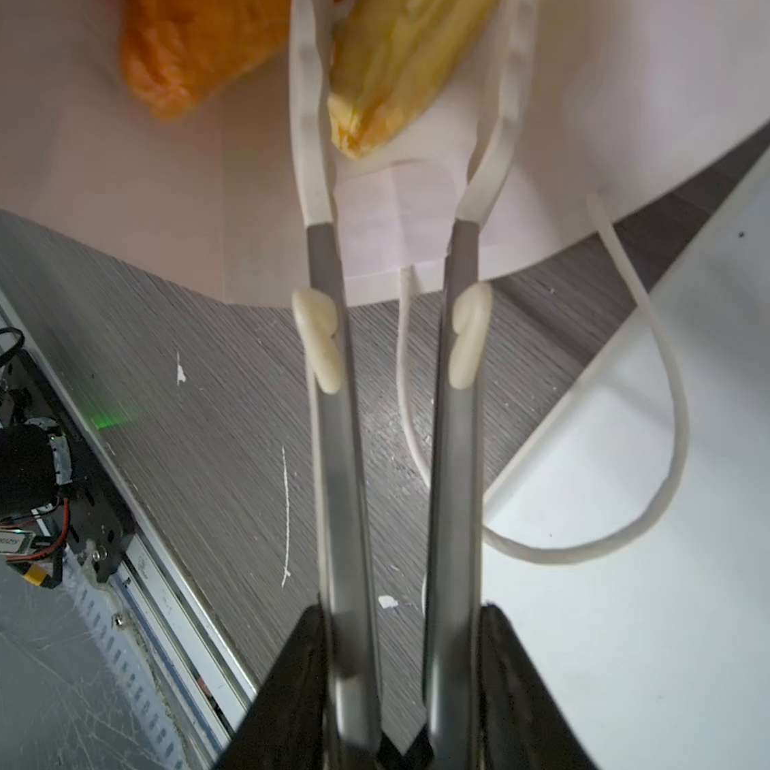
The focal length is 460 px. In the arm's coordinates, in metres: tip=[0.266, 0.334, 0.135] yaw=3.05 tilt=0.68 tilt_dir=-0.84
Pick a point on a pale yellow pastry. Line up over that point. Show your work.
Pale yellow pastry: pixel (409, 47)
Going straight down, the gripper lands at: (536, 489)
Gap right in the picture ~ -0.029 m
Gap up in the picture ~ 0.150 m
Picture right, in the arm's axes = (cos(yaw), sin(yaw)) = (cos(3.05), sin(3.05)) = (-0.996, 0.091)
Picture up, in the arm's axes = (-sin(yaw), cos(yaw)) = (-0.091, -0.996)
Move = gap right * picture right + gap up * picture up = -0.029 * (-0.996, 0.091) + 0.150 * (-0.091, -0.996) = (0.015, -0.152) m
Target = tip + move = (0.266, 0.334) + (0.015, -0.152) = (0.281, 0.182) m
Distance to move = sqrt(0.015**2 + (-0.152)**2) = 0.153 m
Lined up before moving (within 0.02 m)? 0.153 >= 0.02, so no
